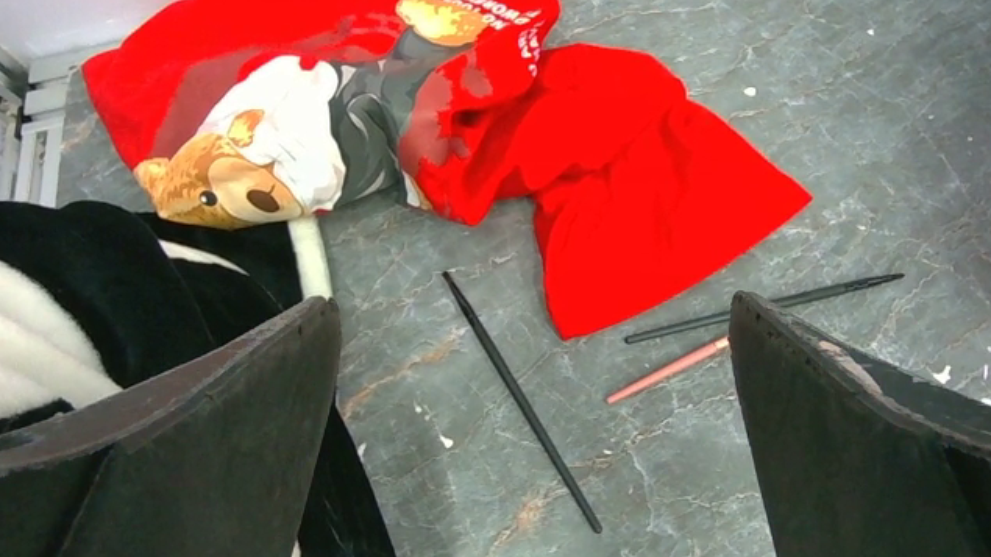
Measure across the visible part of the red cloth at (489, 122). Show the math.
Actual size ≈ 43.8 cm
Opposite edges: (149, 20), (793, 214)
Size in pixels = √((793 − 149)² + (214 − 20)²) = 673 px
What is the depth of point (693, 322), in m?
0.377
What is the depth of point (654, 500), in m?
0.342
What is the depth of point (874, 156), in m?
0.416
